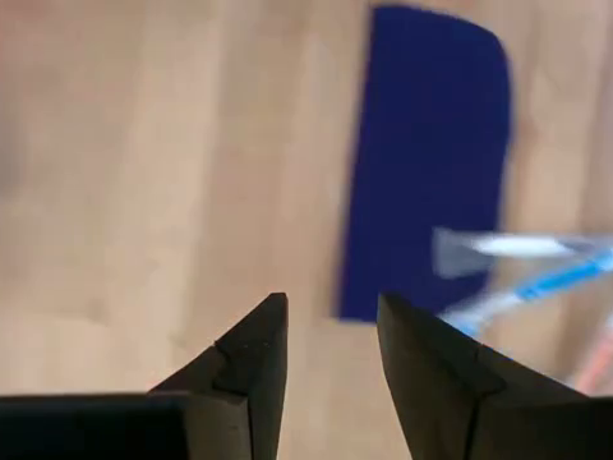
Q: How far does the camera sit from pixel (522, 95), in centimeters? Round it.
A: 26 centimeters, roughly.
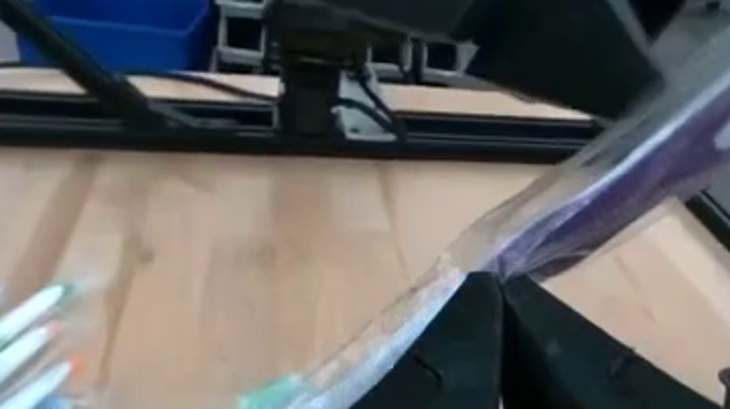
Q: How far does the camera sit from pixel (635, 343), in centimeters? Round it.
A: 44 centimeters, roughly.
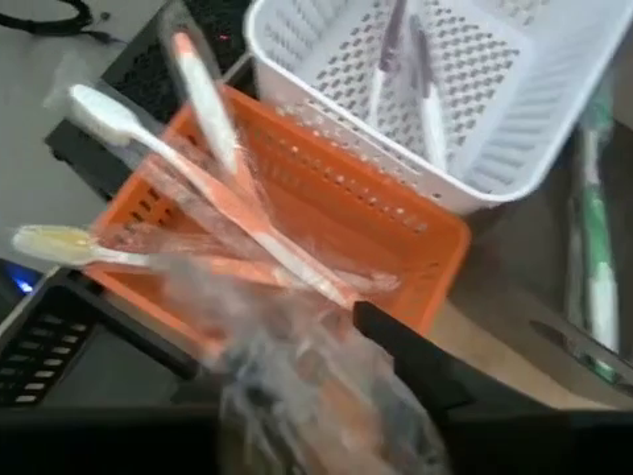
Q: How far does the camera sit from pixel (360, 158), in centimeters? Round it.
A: 21 centimeters, roughly.
